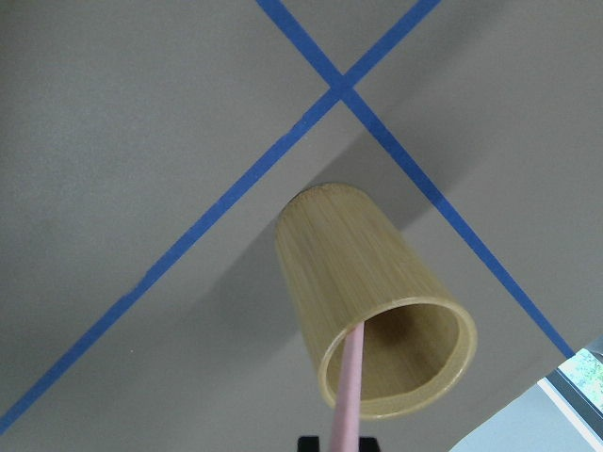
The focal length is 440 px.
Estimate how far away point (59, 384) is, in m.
0.324
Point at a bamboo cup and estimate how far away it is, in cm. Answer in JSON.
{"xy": [352, 272], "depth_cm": 21.1}
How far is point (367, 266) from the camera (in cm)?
21.1
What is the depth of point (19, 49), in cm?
22.1
